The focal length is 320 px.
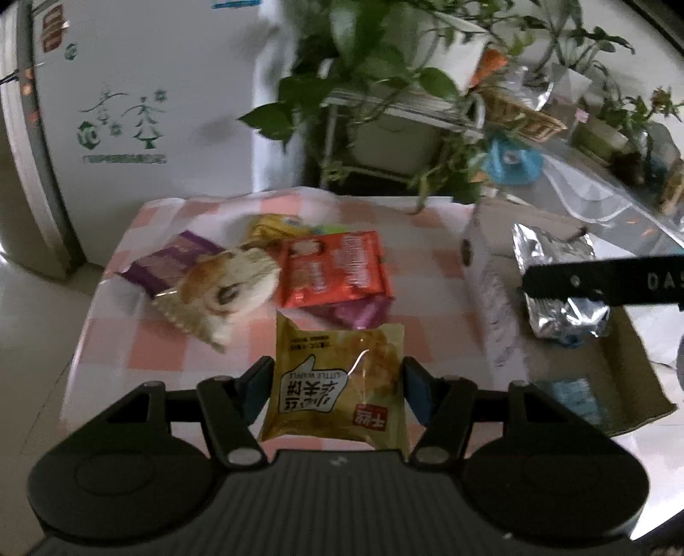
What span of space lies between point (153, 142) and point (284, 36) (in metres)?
0.249

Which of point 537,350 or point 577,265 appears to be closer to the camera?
point 577,265

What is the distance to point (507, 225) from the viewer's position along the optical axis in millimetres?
359

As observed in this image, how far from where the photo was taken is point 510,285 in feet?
1.175

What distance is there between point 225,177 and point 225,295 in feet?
0.855

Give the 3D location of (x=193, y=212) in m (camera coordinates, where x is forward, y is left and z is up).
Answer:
(0.394, 0.197, 0.104)

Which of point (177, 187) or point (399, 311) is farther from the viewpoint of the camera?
point (177, 187)

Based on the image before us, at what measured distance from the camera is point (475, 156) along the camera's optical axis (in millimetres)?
383

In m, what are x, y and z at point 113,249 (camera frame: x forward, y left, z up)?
(0.580, 0.502, 0.087)

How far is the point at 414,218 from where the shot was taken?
461 millimetres

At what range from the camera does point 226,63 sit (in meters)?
0.303

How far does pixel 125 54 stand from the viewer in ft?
0.929

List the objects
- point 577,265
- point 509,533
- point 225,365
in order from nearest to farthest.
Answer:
point 509,533, point 577,265, point 225,365

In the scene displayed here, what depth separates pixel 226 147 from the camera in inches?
15.39

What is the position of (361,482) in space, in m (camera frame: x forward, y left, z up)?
(0.053, -0.004, -0.037)

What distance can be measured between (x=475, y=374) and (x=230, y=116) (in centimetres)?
41.6

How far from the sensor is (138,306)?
0.275 m

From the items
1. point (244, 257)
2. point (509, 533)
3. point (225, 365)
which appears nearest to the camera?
point (509, 533)

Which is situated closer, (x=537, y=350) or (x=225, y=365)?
(x=225, y=365)

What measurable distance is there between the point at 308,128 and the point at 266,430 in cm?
63.9

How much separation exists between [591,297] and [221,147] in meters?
0.441

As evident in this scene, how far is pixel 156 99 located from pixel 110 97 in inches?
4.01

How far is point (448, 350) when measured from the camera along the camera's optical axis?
290 millimetres
